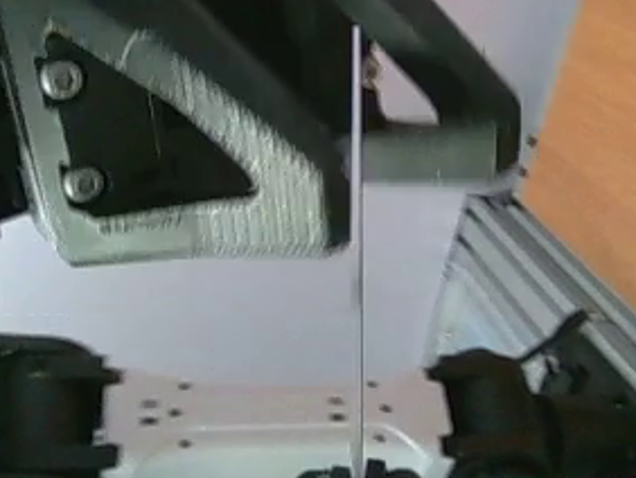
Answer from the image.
> Tell me the distance between the camera and point (269,62). Answer in inches. Tell me briefly.
The depth is 7.4 inches.
> At what distance from the camera does point (585,294) appear in inches? Tell me briefly.
The depth is 26.0 inches.
> How much further away from here is point (461,301) than point (621,80) in inches? Tell me briefly.
Point (461,301) sits 8.4 inches further back.
> In this picture, how far from the camera is point (307,84) in inches? Tell me briefly.
Maybe 7.3 inches.
